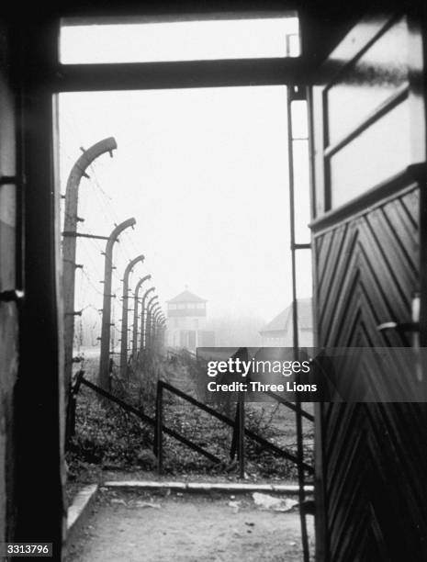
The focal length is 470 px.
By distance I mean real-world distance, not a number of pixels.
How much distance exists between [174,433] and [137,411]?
0.75 meters

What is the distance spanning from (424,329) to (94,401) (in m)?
11.4

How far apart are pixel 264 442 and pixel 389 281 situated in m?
4.83

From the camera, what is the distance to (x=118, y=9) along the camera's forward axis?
382 cm

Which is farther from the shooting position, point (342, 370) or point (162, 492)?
point (162, 492)

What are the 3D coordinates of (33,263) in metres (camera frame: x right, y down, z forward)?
(-1.48, -0.15, 3.90)

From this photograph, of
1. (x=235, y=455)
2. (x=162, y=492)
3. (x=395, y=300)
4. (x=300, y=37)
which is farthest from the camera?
(x=235, y=455)

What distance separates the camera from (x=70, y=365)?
23.9 feet

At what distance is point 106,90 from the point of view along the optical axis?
3.90 m

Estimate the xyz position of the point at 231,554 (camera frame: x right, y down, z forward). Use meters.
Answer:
(0.18, 2.74, 4.74)

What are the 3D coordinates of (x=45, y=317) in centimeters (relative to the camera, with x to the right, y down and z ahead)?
(-140, 30, 393)

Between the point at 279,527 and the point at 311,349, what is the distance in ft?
9.36

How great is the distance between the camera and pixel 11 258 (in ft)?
11.4

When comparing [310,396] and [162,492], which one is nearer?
[310,396]

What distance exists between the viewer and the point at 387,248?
259 centimetres

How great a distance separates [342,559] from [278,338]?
46879 mm

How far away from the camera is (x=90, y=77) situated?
12.4ft

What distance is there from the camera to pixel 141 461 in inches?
292

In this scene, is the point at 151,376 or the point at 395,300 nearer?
the point at 395,300

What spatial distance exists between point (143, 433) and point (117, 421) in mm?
1131

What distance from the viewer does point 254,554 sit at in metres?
4.73

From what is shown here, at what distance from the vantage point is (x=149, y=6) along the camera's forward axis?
3814 millimetres

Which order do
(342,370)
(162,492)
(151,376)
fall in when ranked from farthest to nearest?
(151,376)
(162,492)
(342,370)
